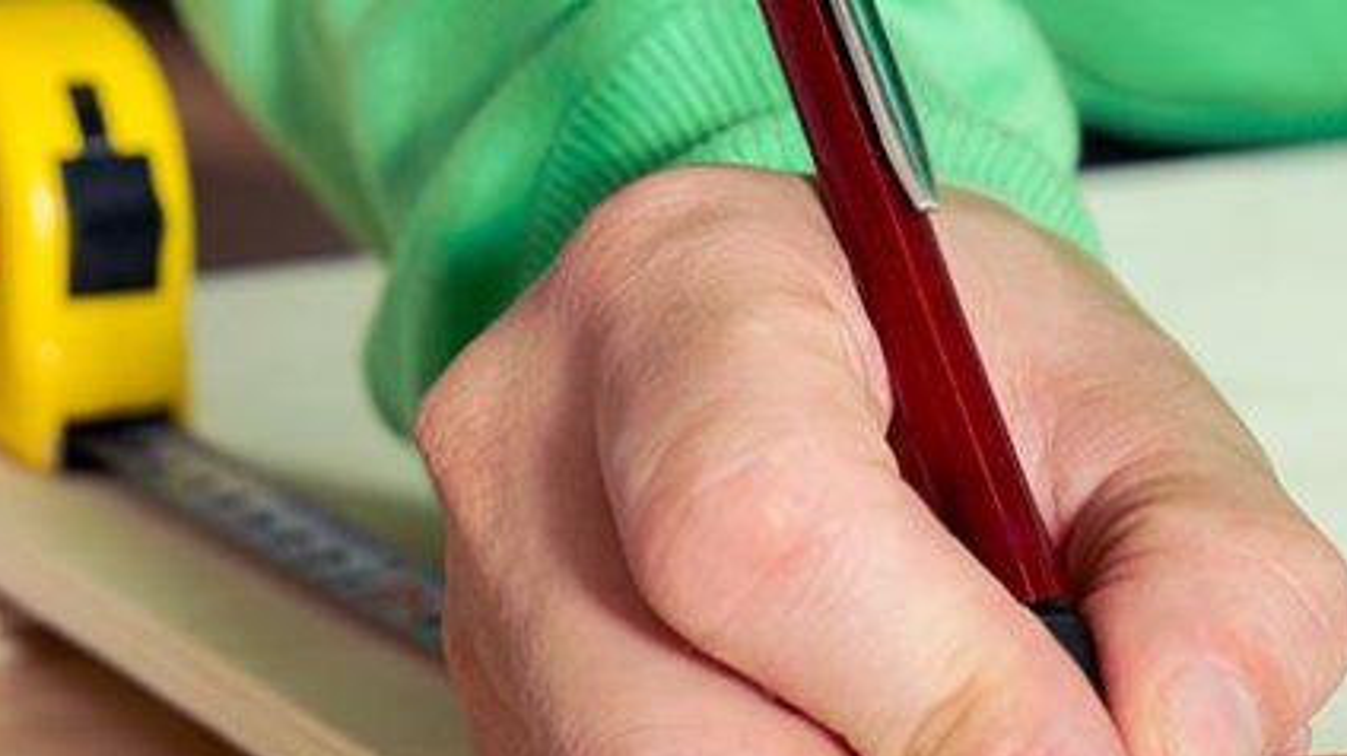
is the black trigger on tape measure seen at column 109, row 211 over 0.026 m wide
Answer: No
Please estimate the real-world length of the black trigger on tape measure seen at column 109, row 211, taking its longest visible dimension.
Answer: Approximately 0.029 m.
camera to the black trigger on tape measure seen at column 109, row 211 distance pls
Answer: 0.782 m from the camera.
